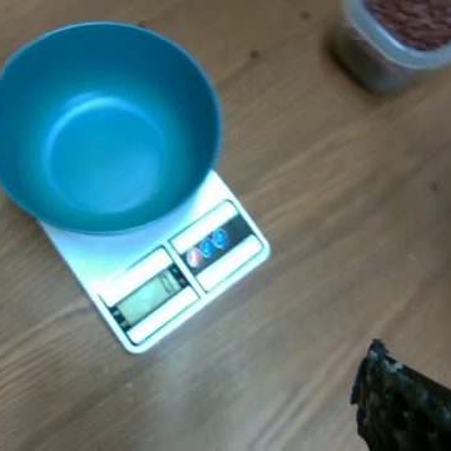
Determine the axial distance between the fingertips and the white scale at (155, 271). Report lengths in inches. Digits only.
8.6

Fingertips to the blue bowl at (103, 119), what's the distance in inches? Digits only.
11.5

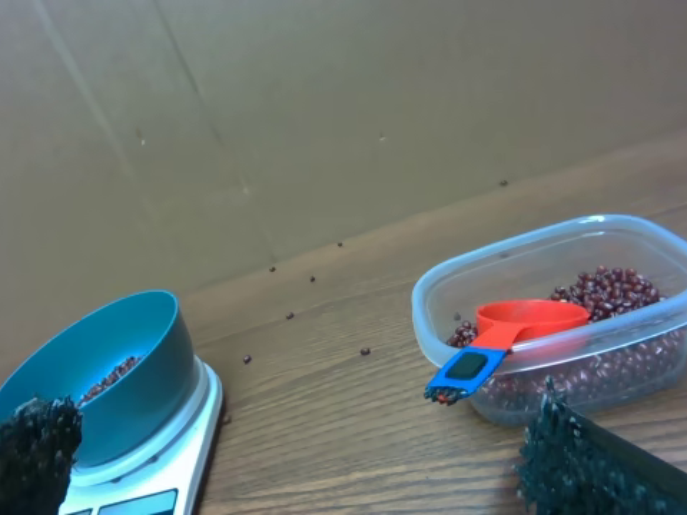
Determine the axial distance between the fingertips and the white scale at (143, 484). Report lengths in inches. Digits only.
6.6

Fingertips to the scoop at (455, 381), what's the distance in inches? Digits only.
5.3

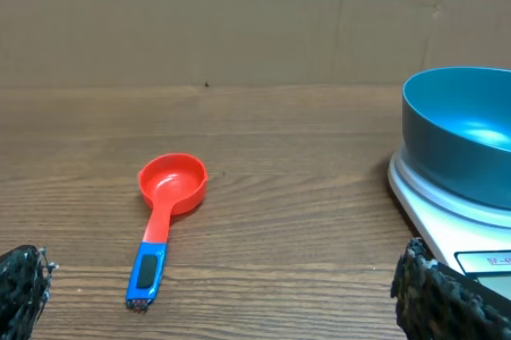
Determine the axial distance between the fingertips and the blue handle. Report lengths in inches. Digits only.
5.1

Fingertips to the blue bowl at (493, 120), what's the distance in inches? Digits only.
15.7

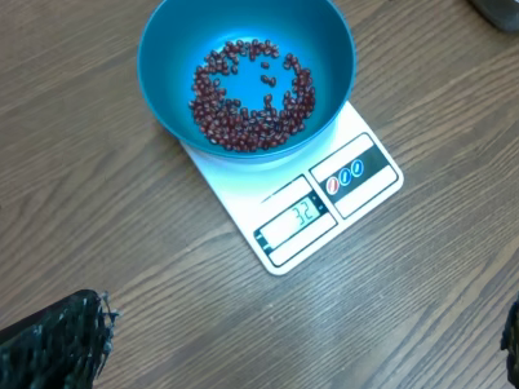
Determine the axial distance between the fingertips and the blue bowl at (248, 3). Report lengths in inches. Digits only.
12.8

Fingertips to the white scale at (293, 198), what's the distance in inches? Digits only.
11.0

